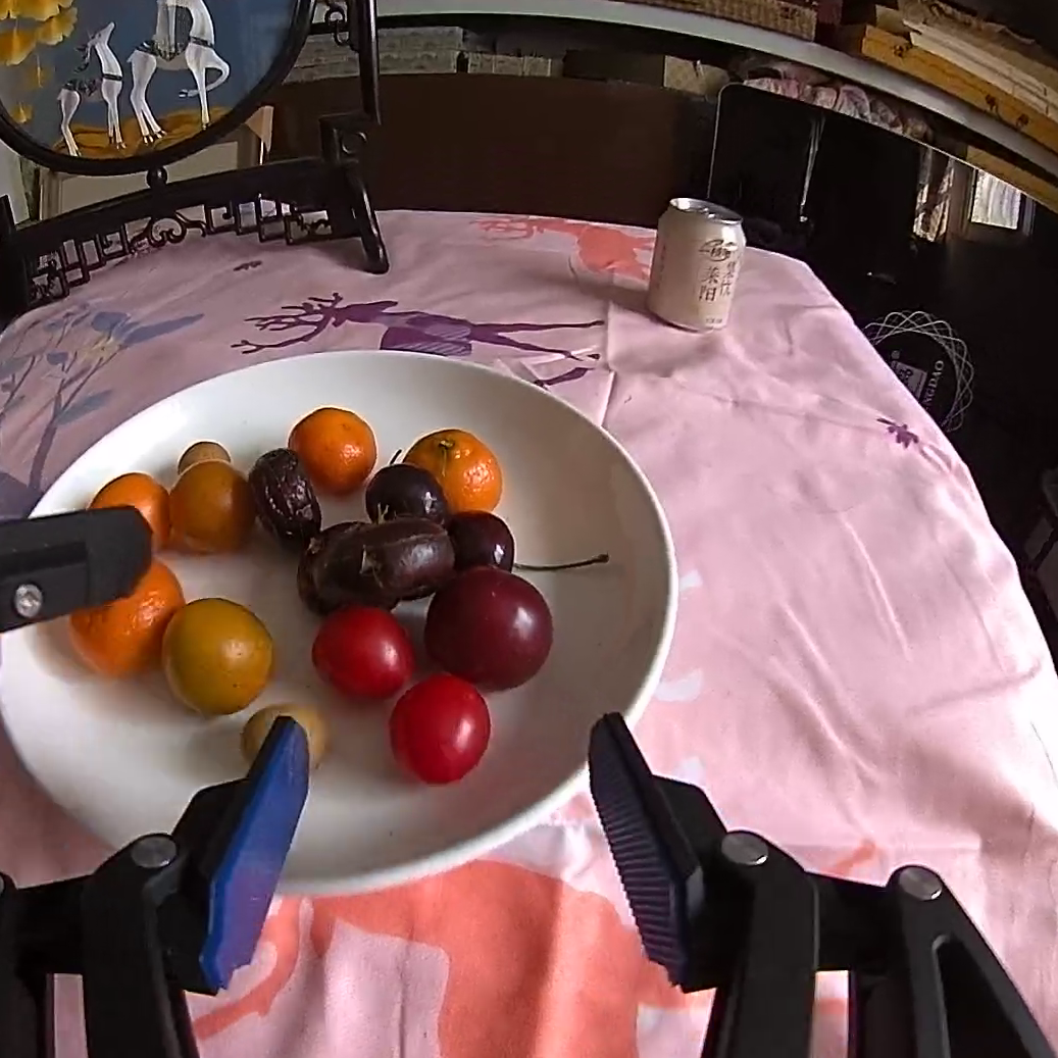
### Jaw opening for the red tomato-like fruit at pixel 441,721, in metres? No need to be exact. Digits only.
0.03

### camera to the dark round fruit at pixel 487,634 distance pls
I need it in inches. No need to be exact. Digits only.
7

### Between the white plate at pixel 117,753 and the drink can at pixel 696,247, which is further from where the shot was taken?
drink can

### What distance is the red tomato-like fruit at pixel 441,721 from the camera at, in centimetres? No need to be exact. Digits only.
17

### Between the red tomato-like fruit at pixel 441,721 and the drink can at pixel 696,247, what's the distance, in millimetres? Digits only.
365

